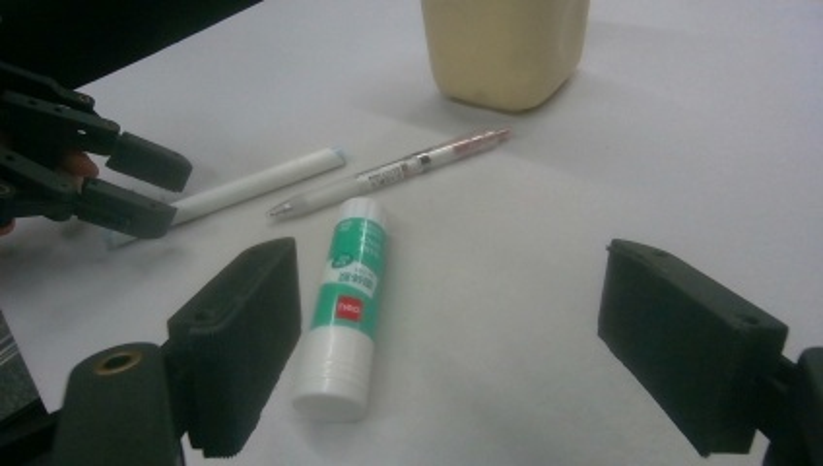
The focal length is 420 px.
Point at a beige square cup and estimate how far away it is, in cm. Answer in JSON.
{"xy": [505, 49], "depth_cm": 23.4}
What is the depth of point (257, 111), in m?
0.330
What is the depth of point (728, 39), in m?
0.290
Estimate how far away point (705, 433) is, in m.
0.071
